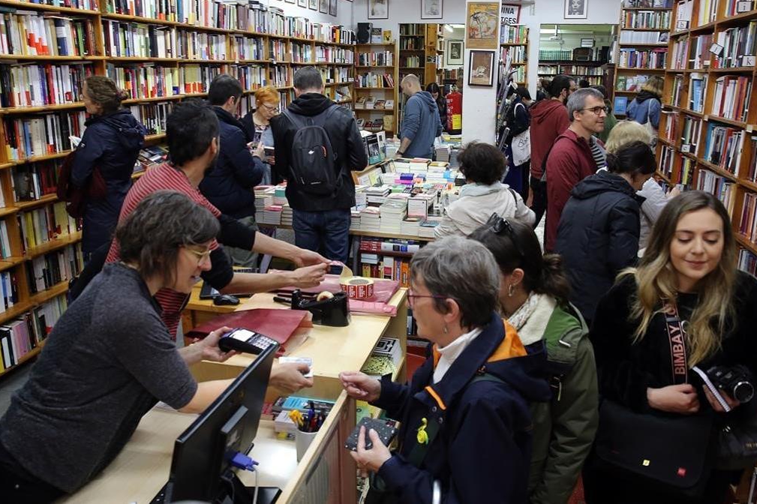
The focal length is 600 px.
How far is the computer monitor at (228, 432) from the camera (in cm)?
130.8
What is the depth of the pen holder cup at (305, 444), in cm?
177.5
